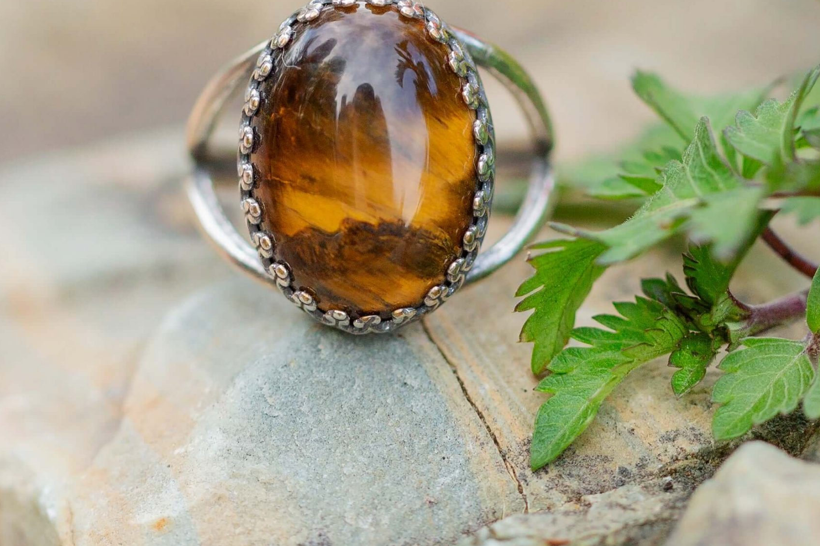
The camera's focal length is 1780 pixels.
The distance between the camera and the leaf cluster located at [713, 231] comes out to 8.5 cm.
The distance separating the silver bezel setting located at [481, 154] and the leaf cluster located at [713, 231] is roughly 2.0 cm.
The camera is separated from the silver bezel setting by 10.2 cm.
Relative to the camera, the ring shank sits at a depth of 10.9 cm.
